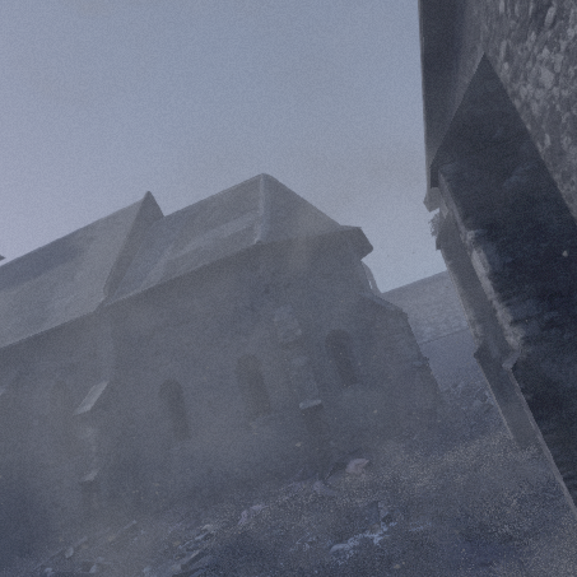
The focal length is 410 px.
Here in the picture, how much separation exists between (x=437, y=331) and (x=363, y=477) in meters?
29.5

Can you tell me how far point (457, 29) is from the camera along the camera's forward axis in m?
5.37

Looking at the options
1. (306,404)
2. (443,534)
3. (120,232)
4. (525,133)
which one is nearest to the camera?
(525,133)

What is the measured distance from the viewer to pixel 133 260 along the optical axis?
674 inches

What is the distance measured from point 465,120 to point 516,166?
0.84 meters

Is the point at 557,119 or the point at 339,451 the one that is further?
the point at 339,451

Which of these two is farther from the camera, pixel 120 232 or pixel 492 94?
pixel 120 232

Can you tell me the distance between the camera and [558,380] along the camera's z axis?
4282 millimetres

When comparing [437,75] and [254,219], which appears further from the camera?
[254,219]

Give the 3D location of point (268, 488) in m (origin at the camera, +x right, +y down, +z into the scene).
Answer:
(-0.51, 5.26, 11.50)

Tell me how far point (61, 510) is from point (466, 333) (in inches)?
1248

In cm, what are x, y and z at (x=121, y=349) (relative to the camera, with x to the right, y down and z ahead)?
(-580, 204, 1484)

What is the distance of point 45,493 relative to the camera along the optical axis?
48.0 feet

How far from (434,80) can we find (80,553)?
1378 centimetres

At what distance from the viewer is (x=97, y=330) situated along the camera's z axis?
14854 millimetres

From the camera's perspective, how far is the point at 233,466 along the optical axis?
13000 mm

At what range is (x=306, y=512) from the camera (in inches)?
364

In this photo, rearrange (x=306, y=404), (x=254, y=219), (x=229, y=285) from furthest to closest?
(x=254, y=219) > (x=229, y=285) > (x=306, y=404)

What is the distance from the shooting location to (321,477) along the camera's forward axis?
1089cm

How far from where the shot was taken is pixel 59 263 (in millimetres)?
19333

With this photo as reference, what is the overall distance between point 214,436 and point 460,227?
1081 centimetres

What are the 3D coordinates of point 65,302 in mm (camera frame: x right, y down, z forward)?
(-8516, 434, 16224)

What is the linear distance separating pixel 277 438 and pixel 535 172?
10.5 metres
